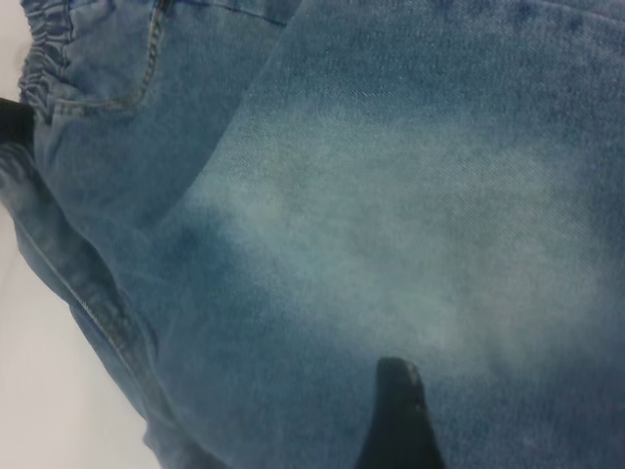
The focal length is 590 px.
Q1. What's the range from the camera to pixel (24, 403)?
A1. It's roughly 14.8 in from the lens.

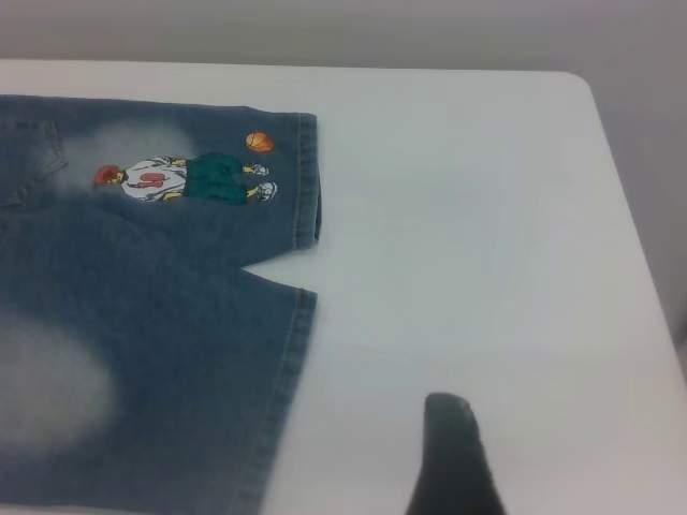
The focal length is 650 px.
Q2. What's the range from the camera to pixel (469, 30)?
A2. It's roughly 31.0 in from the lens.

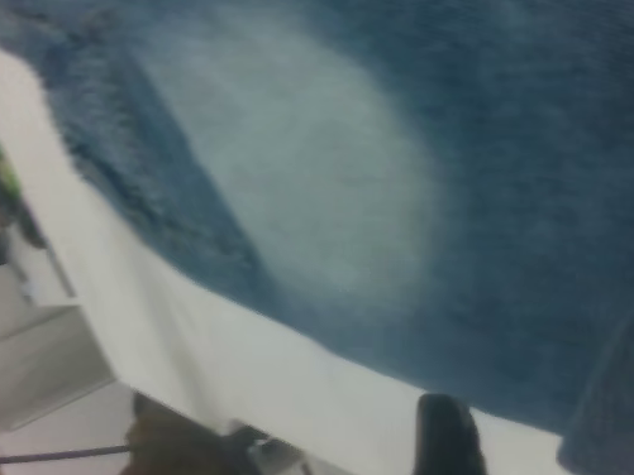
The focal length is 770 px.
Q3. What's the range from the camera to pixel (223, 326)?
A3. It's roughly 17.2 in from the lens.

